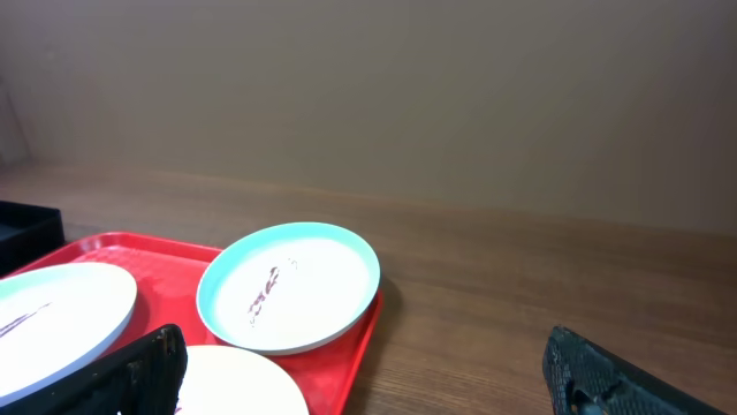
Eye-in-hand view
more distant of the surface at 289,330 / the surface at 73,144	the surface at 73,144
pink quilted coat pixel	no pink quilted coat in view
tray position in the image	162,259
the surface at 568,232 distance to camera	53.4 cm
